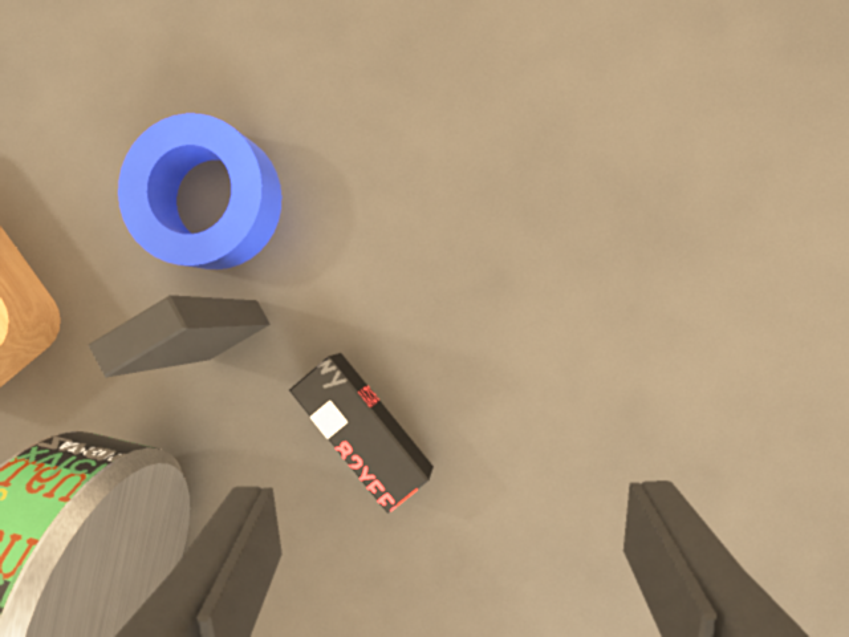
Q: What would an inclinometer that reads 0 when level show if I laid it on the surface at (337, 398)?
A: 0 deg
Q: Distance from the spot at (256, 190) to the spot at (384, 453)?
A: 10.2 centimetres
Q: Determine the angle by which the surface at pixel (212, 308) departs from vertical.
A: 0 deg
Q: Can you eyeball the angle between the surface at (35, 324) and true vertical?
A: 0 deg
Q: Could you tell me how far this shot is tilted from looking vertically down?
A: 6 deg
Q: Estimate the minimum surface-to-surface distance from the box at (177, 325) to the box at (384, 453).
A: 2.6 centimetres
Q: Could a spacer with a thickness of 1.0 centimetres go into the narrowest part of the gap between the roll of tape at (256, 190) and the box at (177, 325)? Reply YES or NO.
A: YES
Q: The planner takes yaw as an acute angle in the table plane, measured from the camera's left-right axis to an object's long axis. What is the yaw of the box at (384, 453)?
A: 50 deg
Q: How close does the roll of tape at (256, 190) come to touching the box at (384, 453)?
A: 5.1 centimetres
